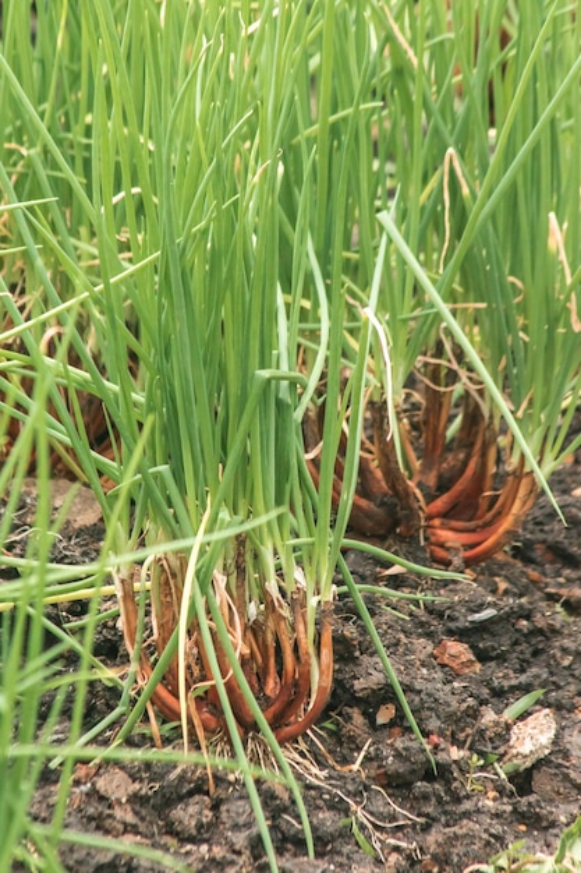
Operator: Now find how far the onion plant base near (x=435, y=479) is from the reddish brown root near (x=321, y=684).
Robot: around 9 inches
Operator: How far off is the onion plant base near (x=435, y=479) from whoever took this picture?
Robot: around 39 inches
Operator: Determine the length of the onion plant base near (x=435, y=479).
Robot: around 5 inches
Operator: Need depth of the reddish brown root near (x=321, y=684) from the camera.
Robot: around 31 inches
